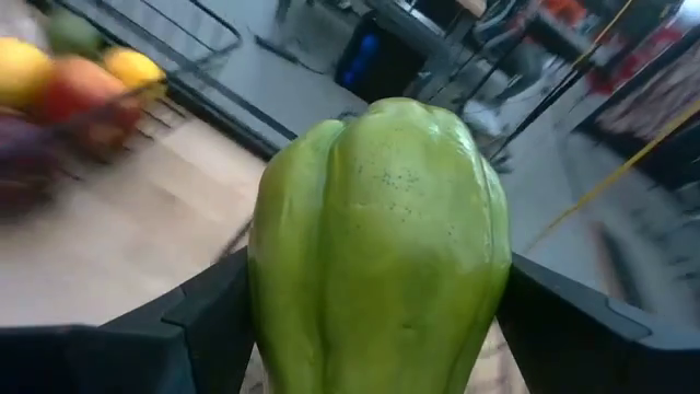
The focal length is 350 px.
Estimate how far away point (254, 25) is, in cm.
243.1
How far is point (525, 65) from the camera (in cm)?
273.7
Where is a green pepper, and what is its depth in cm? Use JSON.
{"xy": [376, 241], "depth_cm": 7.6}
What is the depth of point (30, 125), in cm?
26.3
